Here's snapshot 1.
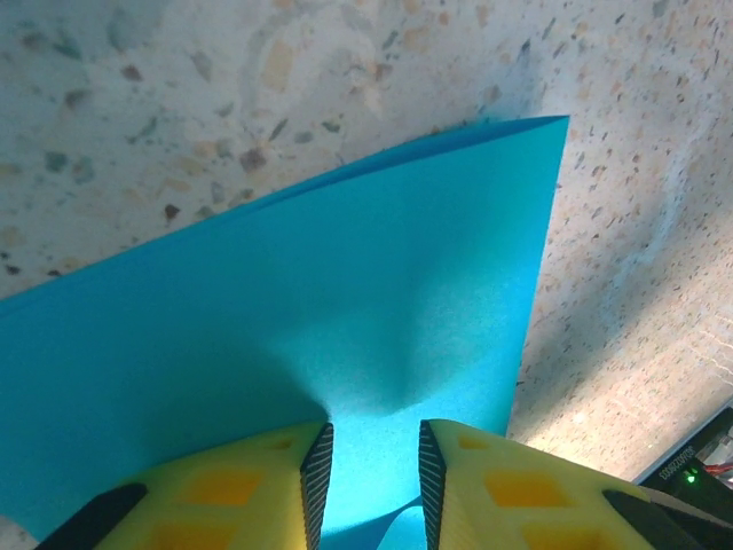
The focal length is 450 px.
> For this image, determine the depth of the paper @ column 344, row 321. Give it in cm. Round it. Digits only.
8
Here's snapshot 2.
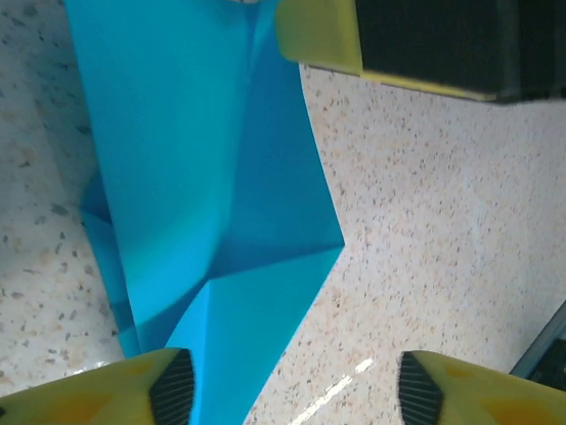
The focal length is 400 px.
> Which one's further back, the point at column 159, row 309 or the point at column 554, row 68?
point at column 159, row 309
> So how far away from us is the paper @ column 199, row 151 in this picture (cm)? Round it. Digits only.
15
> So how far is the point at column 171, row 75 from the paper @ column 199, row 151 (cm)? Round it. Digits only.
3
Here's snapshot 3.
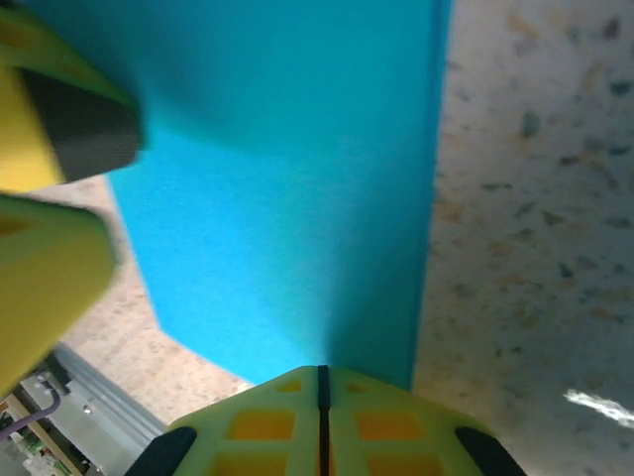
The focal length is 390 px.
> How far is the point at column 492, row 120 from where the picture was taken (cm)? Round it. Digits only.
5
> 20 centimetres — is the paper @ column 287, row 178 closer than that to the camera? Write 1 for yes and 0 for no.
1
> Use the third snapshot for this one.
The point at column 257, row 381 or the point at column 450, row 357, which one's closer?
point at column 450, row 357
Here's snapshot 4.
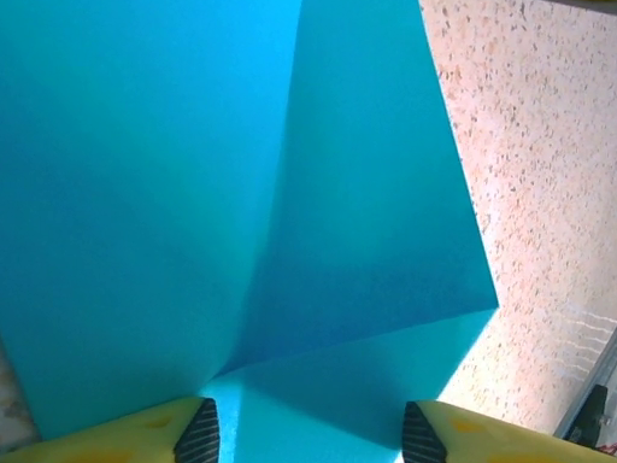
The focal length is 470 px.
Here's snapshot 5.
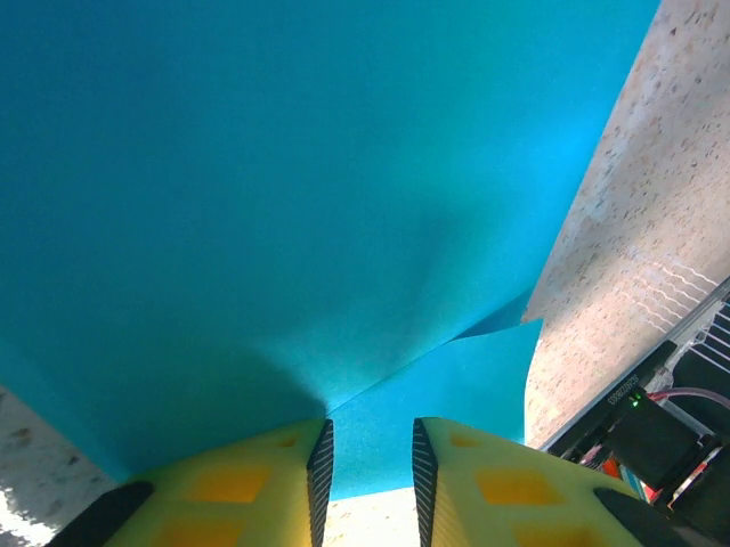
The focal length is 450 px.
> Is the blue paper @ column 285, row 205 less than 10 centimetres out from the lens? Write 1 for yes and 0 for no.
1
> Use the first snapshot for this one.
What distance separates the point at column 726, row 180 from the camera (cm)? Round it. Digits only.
14
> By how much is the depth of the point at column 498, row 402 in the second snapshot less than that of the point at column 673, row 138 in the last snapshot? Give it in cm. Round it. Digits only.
6
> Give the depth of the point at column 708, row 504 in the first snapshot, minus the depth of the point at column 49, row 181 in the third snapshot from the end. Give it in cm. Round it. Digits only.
27
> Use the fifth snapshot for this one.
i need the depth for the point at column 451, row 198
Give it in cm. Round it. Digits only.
7
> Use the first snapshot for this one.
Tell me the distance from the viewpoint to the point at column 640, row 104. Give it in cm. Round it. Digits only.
10
